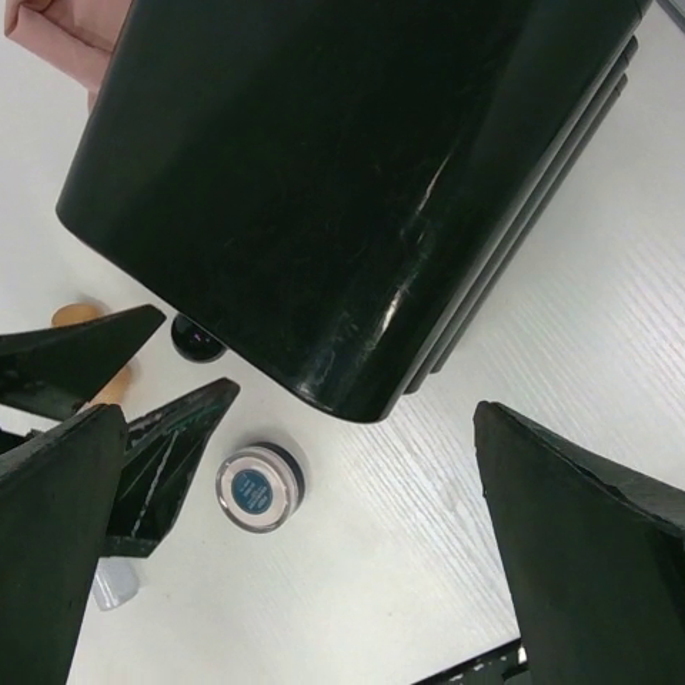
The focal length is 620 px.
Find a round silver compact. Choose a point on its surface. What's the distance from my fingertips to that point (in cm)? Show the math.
Where the fingertips would meet: pixel (294, 414), depth ≈ 15.0 cm
Round silver compact: pixel (260, 478), depth ≈ 45.6 cm
Ahead = object depth - fingertip depth = 45.6 - 15.0 = 30.6 cm
Right of the fingertips ≈ -2.8 cm
Down from the fingertips ≈ 8.2 cm
Distance = √(ahead² + right² + down²) = √(30.6² + (-2.8)² + 8.2²) = 31.8 cm
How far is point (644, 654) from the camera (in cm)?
7.8
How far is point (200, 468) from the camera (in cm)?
50.4
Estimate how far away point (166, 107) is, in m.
0.26
